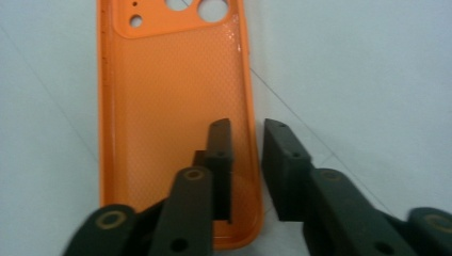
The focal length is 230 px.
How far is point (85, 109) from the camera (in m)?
0.128
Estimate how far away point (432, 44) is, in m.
0.109
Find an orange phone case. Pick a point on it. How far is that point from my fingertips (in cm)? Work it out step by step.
Where the fingertips would meet: pixel (243, 141), depth: about 11.2 cm
Orange phone case: pixel (175, 84), depth: about 12.1 cm
Ahead = object depth - fingertip depth = 12.1 - 11.2 = 0.9 cm
Right of the fingertips: about -3.5 cm
Down from the fingertips: about -2.9 cm
Distance = sqrt(ahead^2 + right^2 + down^2) = sqrt(0.9^2 + (-3.5)^2 + (-2.9)^2) = 4.6 cm
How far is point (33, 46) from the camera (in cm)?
13.8
